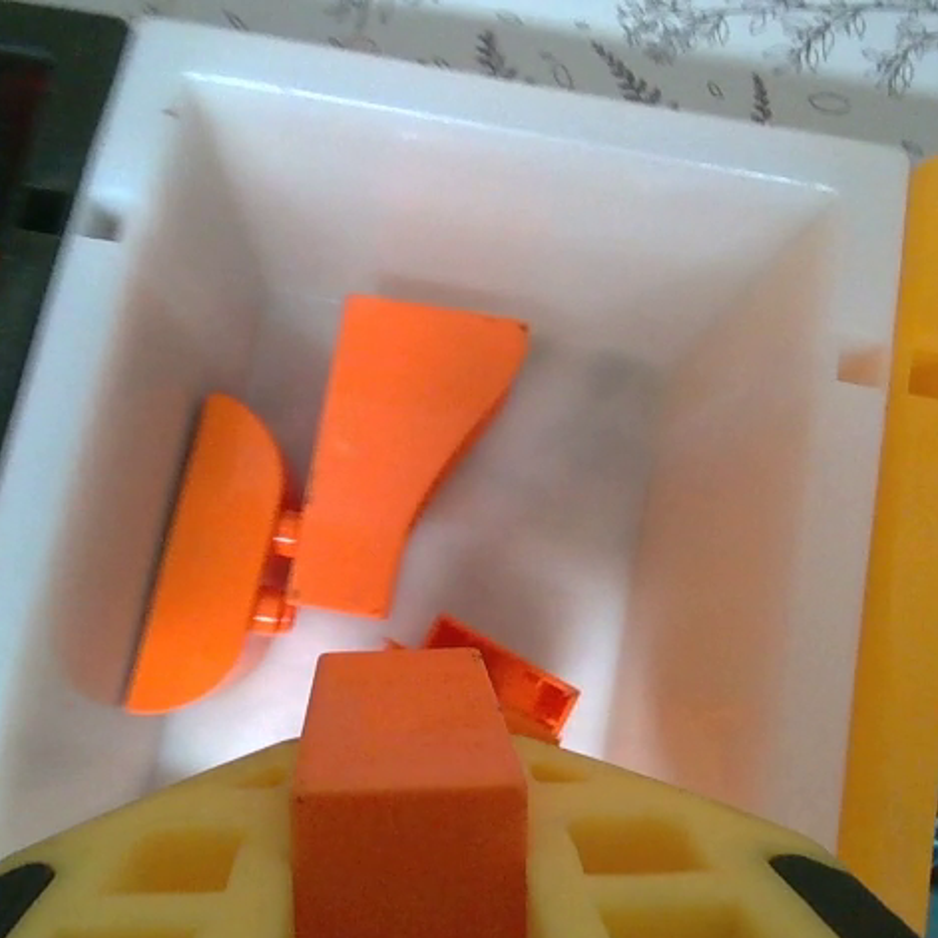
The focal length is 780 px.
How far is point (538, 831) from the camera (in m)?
0.07
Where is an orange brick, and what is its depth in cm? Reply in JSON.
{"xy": [413, 805], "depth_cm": 6.2}
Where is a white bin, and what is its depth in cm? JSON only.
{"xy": [656, 522], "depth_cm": 17.0}
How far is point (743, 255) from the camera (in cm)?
13.1
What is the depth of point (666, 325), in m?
0.16
